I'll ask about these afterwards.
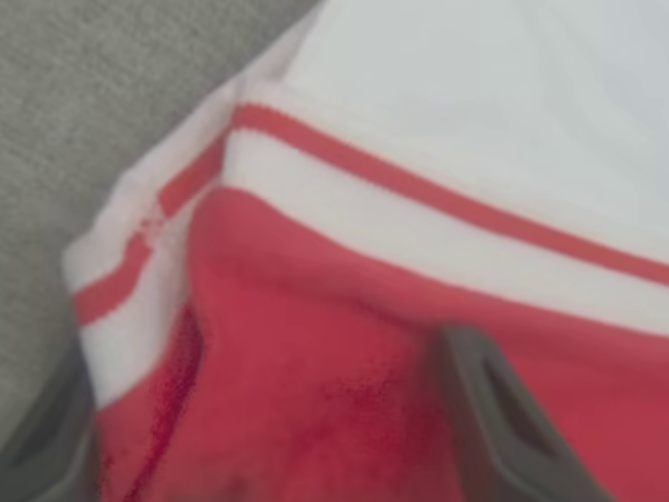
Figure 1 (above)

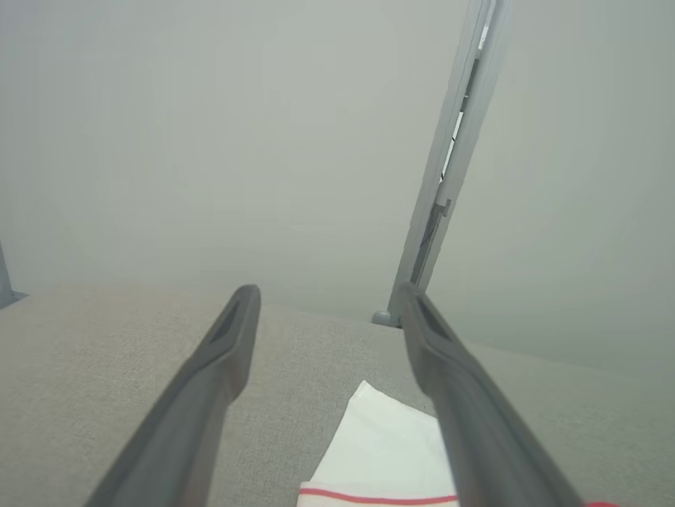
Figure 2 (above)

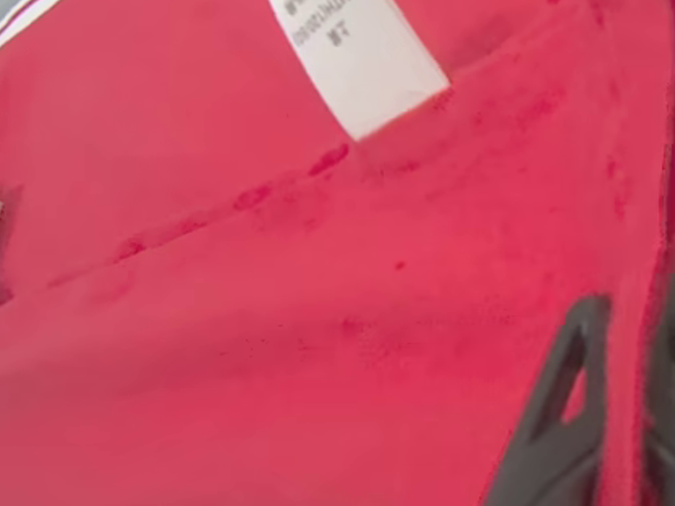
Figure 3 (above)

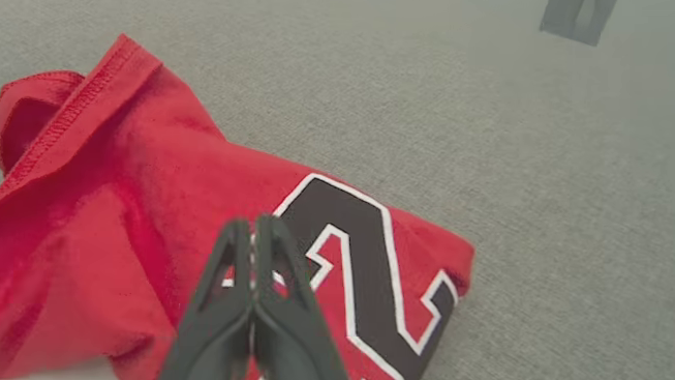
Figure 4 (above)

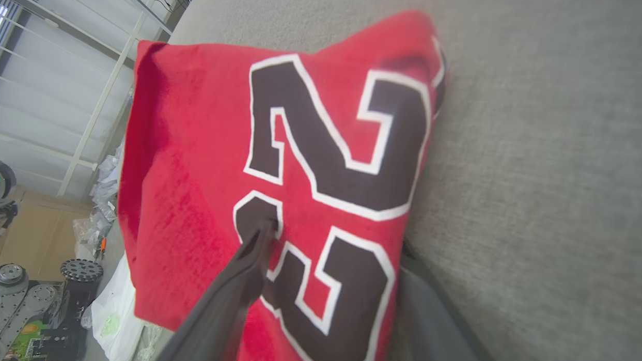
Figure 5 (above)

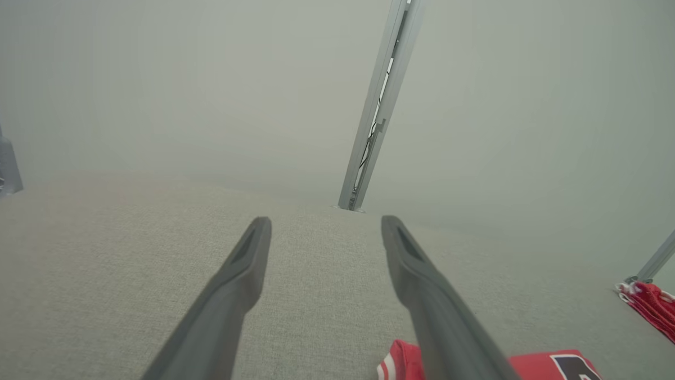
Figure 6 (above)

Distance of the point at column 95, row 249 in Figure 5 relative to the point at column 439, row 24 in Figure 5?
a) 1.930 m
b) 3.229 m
a
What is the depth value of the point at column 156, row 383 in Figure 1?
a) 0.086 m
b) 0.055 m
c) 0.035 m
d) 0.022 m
a
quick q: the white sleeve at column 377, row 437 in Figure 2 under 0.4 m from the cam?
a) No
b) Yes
b
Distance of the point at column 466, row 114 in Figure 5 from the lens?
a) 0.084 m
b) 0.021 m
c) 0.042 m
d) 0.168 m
a
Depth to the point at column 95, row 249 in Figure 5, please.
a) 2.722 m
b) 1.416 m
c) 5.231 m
b
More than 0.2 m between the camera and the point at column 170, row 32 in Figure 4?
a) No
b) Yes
b
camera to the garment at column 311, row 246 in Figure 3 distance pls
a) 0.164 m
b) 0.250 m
a
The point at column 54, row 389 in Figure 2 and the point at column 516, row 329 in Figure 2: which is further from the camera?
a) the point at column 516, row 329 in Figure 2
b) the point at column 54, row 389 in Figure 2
a
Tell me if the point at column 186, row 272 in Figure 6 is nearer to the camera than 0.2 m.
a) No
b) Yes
a
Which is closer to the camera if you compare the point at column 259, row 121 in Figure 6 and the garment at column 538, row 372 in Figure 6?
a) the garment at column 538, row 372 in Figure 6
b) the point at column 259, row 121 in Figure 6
a
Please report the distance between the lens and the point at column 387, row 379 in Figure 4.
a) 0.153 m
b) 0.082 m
a
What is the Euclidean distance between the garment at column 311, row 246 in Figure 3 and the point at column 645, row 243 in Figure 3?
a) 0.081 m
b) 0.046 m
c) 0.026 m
a
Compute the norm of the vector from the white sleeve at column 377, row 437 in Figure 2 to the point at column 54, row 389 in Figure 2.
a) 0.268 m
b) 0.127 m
a
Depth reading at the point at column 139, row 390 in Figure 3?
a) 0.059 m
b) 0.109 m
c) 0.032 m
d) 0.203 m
d
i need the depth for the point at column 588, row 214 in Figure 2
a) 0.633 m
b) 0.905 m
a
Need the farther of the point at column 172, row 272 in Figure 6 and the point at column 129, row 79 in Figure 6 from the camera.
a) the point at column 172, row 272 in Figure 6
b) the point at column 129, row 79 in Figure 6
b
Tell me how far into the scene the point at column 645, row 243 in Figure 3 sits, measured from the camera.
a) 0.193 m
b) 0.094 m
b
